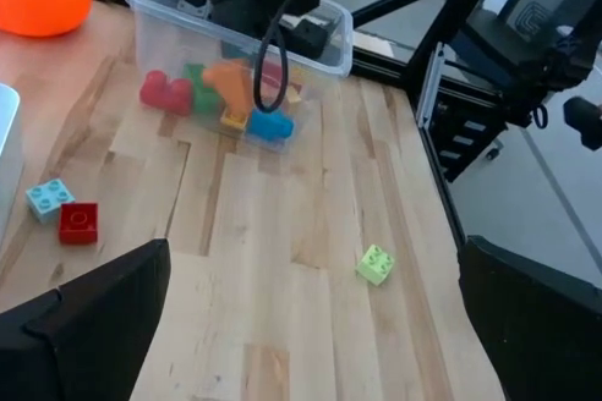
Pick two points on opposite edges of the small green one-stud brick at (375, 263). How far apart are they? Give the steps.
True size: about 3.6 cm
Endpoints: (367, 278), (384, 251)
Size in the image = sqrt((384 - 367)^2 + (278 - 251)^2) = 32 px
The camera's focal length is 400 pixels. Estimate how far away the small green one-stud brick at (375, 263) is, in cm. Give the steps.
Depth = focal length * true size / size in the image = 400 * 3.6 / 32 = 45.0 cm
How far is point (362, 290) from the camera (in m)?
0.431
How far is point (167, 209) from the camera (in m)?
0.422
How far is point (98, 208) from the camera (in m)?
0.398
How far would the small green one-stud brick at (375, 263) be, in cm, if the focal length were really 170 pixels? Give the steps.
Depth = focal length * true size / size in the image = 170 * 3.6 / 32 = 19.1 cm
